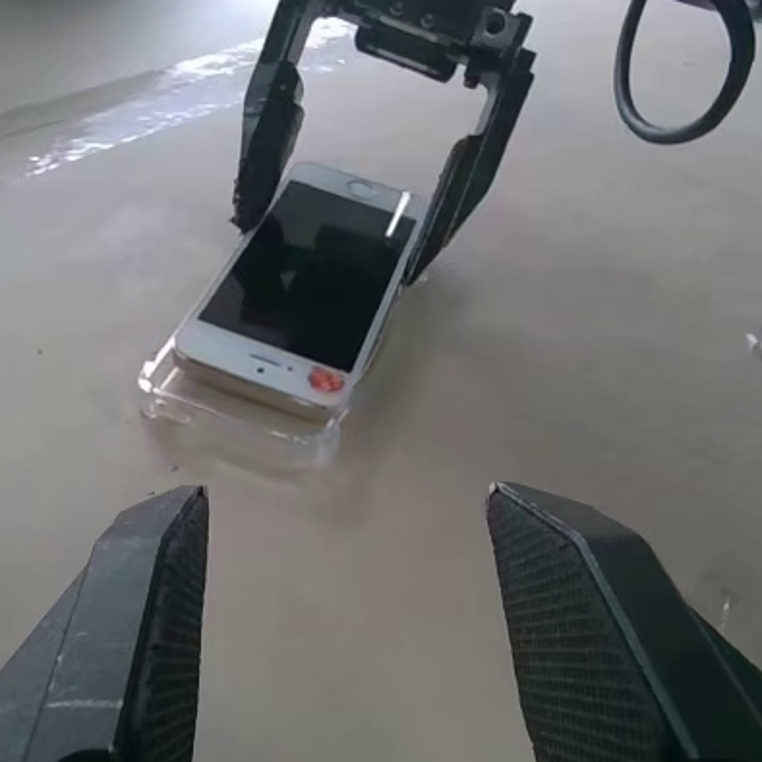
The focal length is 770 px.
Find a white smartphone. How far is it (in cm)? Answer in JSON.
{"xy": [289, 320], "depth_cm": 23.0}
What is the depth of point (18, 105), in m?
0.325
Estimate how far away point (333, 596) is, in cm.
17.3
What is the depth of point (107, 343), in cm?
23.0
